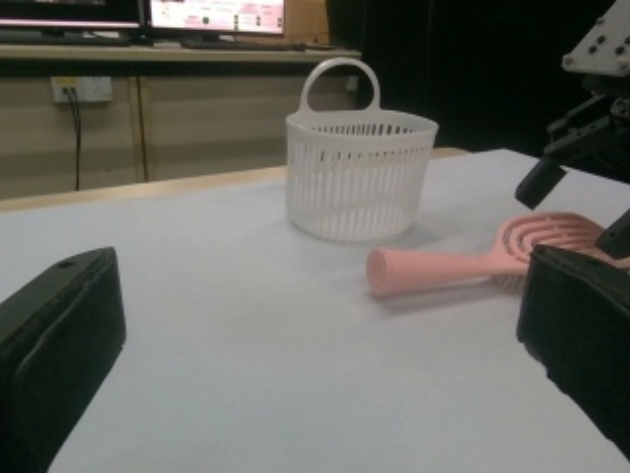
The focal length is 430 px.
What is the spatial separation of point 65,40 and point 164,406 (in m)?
1.550

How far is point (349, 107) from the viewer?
1802 millimetres

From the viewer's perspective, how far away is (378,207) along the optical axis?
1.164 ft

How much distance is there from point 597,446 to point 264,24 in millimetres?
1926

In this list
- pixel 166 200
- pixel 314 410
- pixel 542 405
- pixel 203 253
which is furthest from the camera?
pixel 166 200

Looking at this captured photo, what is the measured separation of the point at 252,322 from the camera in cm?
26.2

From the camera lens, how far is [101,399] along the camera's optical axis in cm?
19.8

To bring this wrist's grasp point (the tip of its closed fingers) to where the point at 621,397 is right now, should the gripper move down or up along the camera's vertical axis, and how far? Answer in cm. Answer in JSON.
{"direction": "down", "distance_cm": 1.9}

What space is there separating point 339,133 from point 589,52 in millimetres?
195

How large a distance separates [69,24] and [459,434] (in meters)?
1.784

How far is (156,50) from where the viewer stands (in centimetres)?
129.3

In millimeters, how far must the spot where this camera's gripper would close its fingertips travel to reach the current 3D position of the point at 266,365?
135

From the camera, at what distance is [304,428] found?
19.7 cm

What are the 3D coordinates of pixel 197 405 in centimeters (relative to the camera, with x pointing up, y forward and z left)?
(-8.1, 20.2, 5.7)

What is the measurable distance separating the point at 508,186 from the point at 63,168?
4.258ft

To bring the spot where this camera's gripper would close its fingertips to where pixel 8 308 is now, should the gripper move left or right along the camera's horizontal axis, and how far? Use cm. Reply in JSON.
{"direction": "left", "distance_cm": 4.7}

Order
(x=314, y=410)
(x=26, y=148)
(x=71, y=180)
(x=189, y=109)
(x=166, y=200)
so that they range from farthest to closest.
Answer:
(x=189, y=109) → (x=71, y=180) → (x=26, y=148) → (x=166, y=200) → (x=314, y=410)

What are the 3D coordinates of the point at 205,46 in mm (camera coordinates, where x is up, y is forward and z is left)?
(687, 1511, 397)

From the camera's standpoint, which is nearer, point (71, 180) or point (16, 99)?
point (16, 99)

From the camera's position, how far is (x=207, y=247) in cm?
34.0

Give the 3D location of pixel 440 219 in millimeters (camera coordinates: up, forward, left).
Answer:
(17, 437, -123)

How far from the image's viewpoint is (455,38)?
1.397m

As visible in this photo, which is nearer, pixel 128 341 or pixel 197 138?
pixel 128 341

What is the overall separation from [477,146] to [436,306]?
1.204 metres

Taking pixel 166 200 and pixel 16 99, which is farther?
pixel 16 99

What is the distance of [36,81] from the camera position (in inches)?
45.79

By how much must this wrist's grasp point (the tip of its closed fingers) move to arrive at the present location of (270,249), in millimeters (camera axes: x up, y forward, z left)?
(-3, 234, 37)
